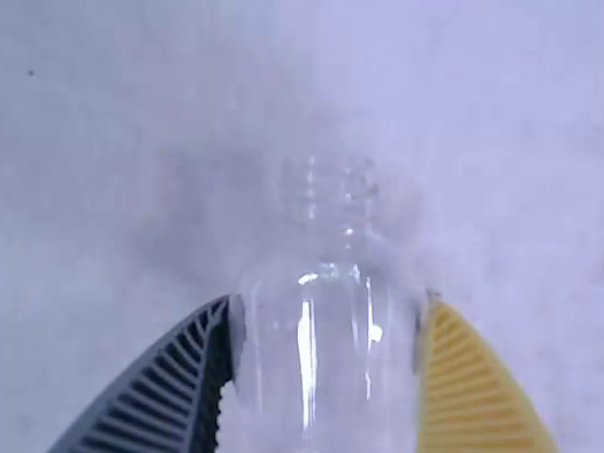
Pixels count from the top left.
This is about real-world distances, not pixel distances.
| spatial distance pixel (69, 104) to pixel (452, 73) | 96 millimeters |
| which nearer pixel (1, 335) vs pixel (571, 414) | pixel (1, 335) |
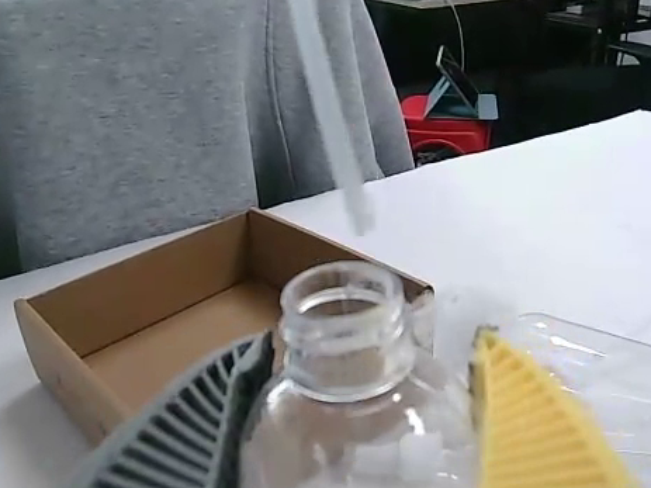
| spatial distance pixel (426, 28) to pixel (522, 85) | 310 millimeters |
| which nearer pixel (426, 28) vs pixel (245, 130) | pixel (245, 130) |
